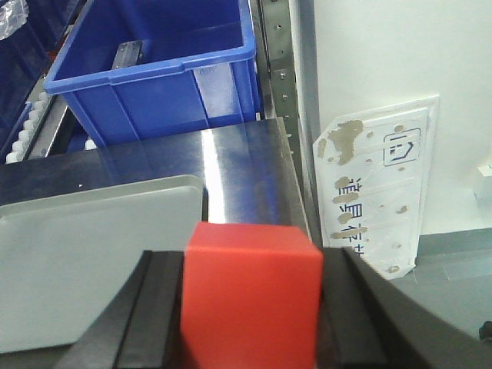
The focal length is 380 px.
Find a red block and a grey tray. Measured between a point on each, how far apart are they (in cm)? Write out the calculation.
Red block: at (250, 288), depth ~ 9.0 cm
Grey tray: at (85, 246), depth ~ 51.0 cm
Gap across the image ~ 22.8 cm
Depth gap = 51.0 - 9.0 = 42.0 cm
Total distance = sqrt(gap across the image**2 + depth gap**2) = sqrt(22.8**2 + 42.0**2) = 47.8 cm
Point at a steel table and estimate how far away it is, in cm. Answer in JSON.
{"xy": [239, 161], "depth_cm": 59.3}
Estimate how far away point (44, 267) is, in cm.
49.6
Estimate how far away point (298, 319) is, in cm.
8.4
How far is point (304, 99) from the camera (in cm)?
88.9
